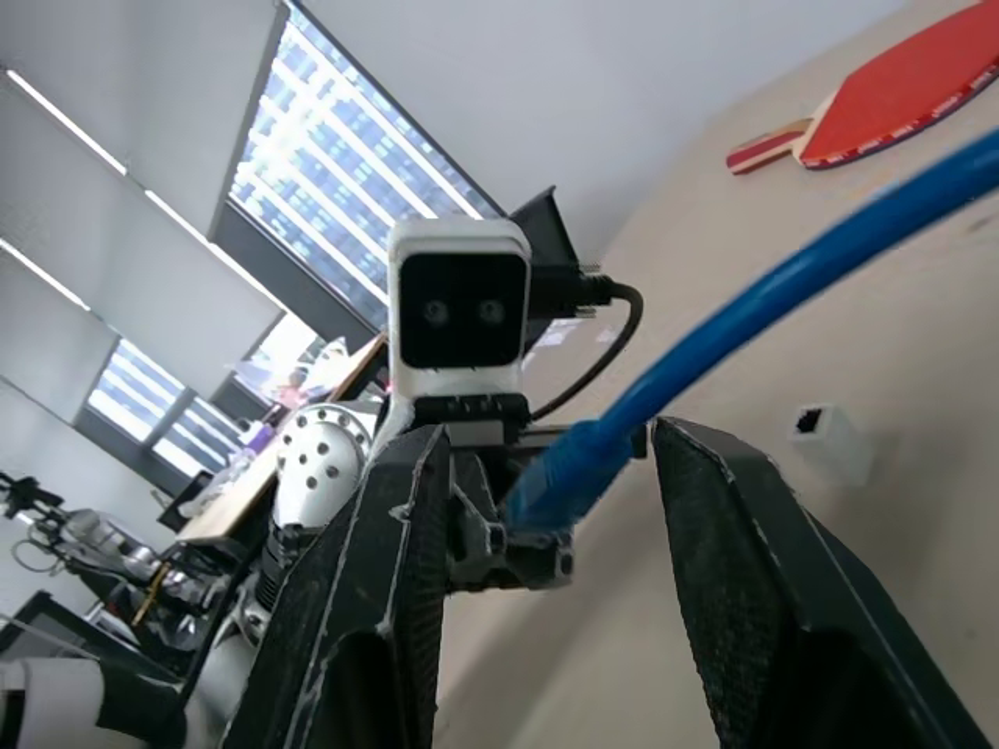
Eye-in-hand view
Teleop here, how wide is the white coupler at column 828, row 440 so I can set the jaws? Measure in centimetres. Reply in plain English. The breadth of the white coupler at column 828, row 440 is about 2.3 centimetres.
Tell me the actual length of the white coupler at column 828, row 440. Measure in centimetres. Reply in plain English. The real-world length of the white coupler at column 828, row 440 comes to approximately 3.8 centimetres.
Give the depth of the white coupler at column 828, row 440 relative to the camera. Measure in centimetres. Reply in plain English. The camera depth at the white coupler at column 828, row 440 is 25.0 centimetres.
